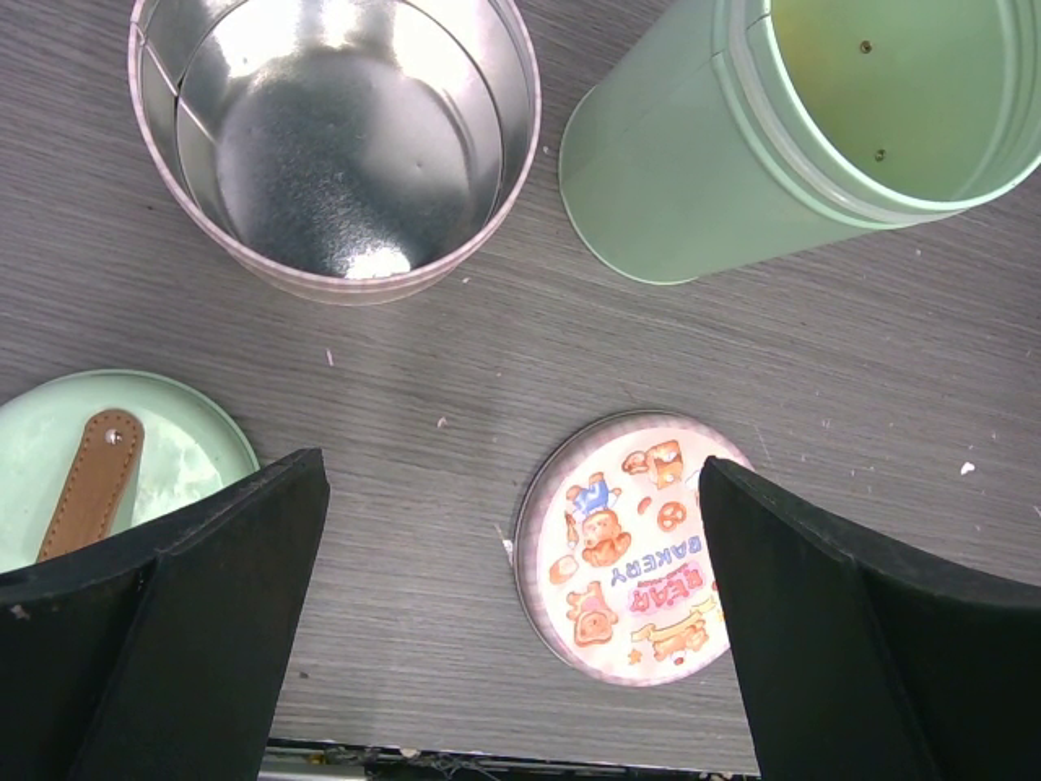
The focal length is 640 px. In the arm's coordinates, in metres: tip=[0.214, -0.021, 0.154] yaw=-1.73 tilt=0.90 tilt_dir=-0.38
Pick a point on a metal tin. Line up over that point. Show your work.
Metal tin: at (345, 142)
Going straight down, the gripper lands at: (428, 428)
Error right in the image: about -0.037 m
Error up in the image: about 0.124 m
Image right, in the arm's axes = (cos(yaw), sin(yaw)) = (cos(-1.73), sin(-1.73)) = (-0.159, -0.987)
Image up, in the arm's axes = (-sin(yaw), cos(yaw)) = (0.987, -0.159)
Move = error right * image right + error up * image up = -0.037 * (-0.159, -0.987) + 0.124 * (0.987, -0.159) = (0.128, 0.017) m
Target = tip + move = (0.214, -0.021) + (0.128, 0.017) = (0.342, -0.004) m
Length of the move = sqrt(0.128^2 + 0.017^2) = 0.129 m
Lined up before moving (within 0.02 m)? 0.129 >= 0.02, so no
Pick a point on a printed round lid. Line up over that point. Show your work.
Printed round lid: at (615, 584)
Going straight down, the gripper lands at: (428, 428)
Error right in the image: about 0.087 m
Error up in the image: about -0.074 m
Image right, in the arm's axes = (cos(yaw), sin(yaw)) = (cos(-1.73), sin(-1.73)) = (-0.159, -0.987)
Image up, in the arm's axes = (-sin(yaw), cos(yaw)) = (0.987, -0.159)
Move = error right * image right + error up * image up = 0.087 * (-0.159, -0.987) + (-0.074) * (0.987, -0.159) = (-0.087, -0.074) m
Target = tip + move = (0.214, -0.021) + (-0.087, -0.074) = (0.127, -0.095) m
Length of the move = sqrt((-0.087)^2 + (-0.074)^2) = 0.114 m
Lined up before moving (within 0.02 m)? 0.114 >= 0.02, so no
